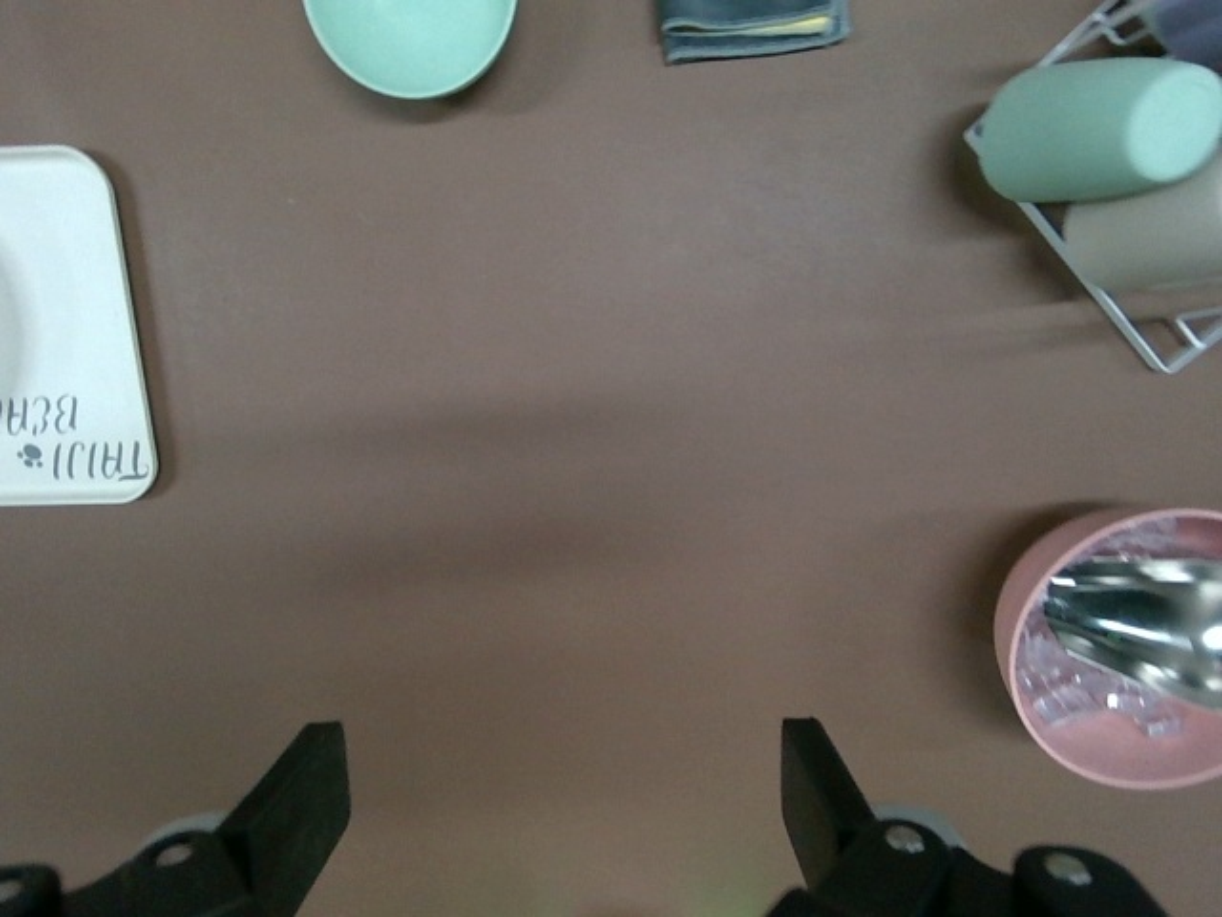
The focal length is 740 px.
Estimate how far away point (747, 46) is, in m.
0.497
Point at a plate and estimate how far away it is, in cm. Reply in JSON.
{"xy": [73, 402], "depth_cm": 57.3}
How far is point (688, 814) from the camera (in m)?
0.625
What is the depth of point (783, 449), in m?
0.556
